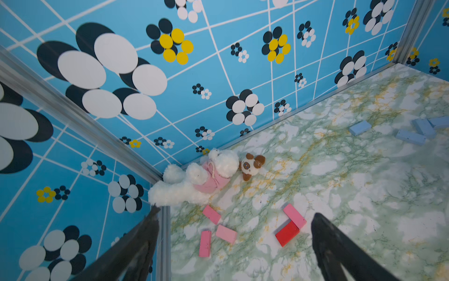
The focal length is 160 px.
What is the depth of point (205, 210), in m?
0.535
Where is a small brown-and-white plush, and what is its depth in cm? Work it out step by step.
Location: (251, 164)
Endpoints: (243, 175), (258, 155)
Size in the image = √((258 - 243)² + (175 - 155)²) = 25 px
Real size ≈ 9.6 cm
Depth = focal length · real size / size in the image = 160 · 9.6 / 25 = 61.4 cm
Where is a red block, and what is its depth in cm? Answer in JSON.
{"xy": [287, 233], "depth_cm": 42.8}
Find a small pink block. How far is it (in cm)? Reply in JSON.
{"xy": [293, 215], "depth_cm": 44.9}
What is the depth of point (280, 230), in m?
0.436
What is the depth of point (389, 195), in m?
0.418
